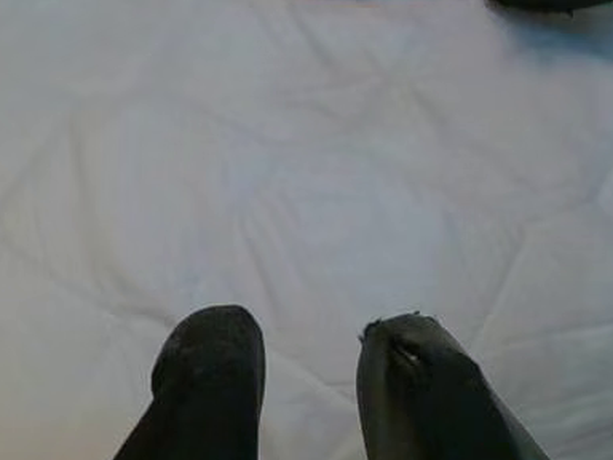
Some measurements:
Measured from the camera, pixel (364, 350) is 9.5 centimetres away.
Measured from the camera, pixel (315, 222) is 31.8 centimetres away.
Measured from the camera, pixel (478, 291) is 30.8 centimetres away.
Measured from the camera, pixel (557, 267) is 31.3 centimetres away.
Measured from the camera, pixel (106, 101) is 35.6 centimetres away.
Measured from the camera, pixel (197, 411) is 7.1 centimetres away.
